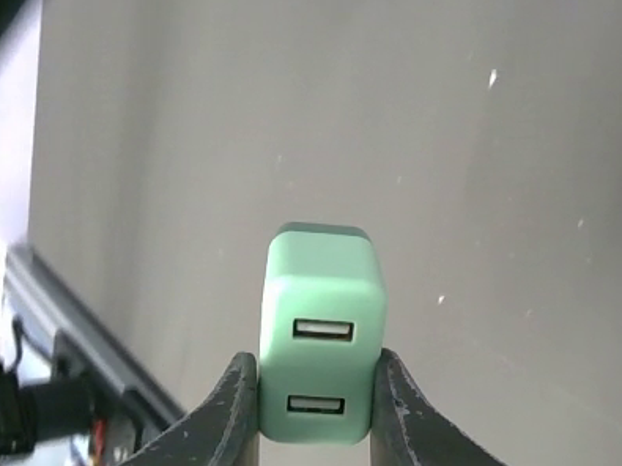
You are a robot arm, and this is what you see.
The spot at column 359, row 19 sits 34.4 cm from the camera.
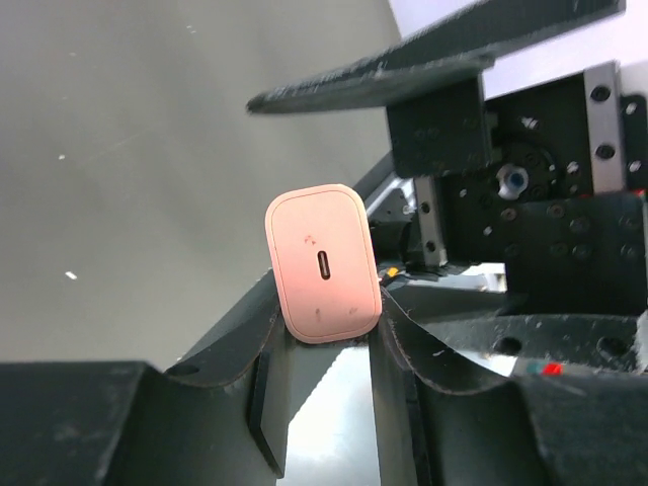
The spot at column 473, row 60 sits 13.3 cm from the camera.
